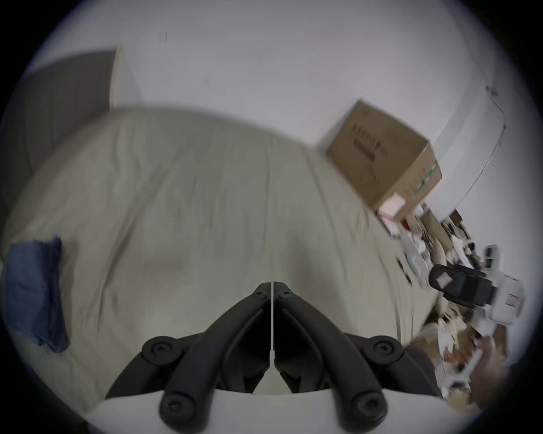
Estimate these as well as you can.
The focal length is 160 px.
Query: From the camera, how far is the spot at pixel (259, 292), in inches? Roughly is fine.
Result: That's 4 inches.
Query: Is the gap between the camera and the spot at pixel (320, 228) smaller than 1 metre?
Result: Yep.
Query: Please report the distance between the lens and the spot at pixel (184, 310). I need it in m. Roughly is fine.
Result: 0.18 metres or so.
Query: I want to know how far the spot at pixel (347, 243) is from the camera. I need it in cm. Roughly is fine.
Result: About 44 centimetres from the camera.
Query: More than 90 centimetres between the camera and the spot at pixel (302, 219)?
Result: Nope.
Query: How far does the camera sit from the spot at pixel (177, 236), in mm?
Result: Around 242 millimetres.
